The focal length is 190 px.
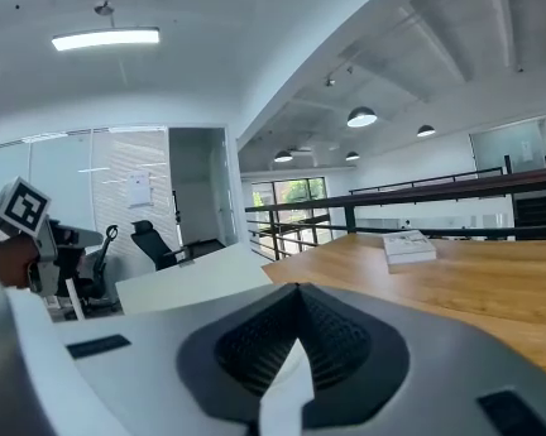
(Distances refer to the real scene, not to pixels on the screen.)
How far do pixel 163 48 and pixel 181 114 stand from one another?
1.120 meters

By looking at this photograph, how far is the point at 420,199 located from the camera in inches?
30.67

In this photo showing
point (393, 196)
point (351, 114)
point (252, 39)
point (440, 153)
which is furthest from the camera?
point (440, 153)

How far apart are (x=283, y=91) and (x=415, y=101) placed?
561.1 cm

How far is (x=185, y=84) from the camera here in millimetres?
2548

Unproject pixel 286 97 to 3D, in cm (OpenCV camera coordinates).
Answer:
(11.9, -130.6, 182.8)

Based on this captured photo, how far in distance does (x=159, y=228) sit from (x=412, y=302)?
9.610 ft

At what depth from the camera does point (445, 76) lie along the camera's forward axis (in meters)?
2.895

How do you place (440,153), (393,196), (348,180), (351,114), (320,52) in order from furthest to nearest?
(348,180) > (440,153) > (351,114) > (320,52) > (393,196)

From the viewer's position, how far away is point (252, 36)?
6.634 ft

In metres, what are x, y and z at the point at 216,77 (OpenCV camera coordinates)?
(-1.041, -2.359, 2.730)

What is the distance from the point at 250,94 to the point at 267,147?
13.015 ft

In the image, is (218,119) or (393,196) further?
(218,119)

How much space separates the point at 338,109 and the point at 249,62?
3.496 m

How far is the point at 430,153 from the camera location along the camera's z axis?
485.9cm

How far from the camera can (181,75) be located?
8.218 ft

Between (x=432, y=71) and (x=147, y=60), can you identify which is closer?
(x=147, y=60)

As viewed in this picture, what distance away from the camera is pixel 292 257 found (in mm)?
907

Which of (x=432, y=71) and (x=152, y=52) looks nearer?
(x=152, y=52)

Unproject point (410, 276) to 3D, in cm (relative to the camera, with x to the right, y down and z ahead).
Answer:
(40.0, 18.7, 48.0)

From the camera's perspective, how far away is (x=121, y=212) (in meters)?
2.356

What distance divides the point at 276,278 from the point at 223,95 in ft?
10.519

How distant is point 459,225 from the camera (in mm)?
4437
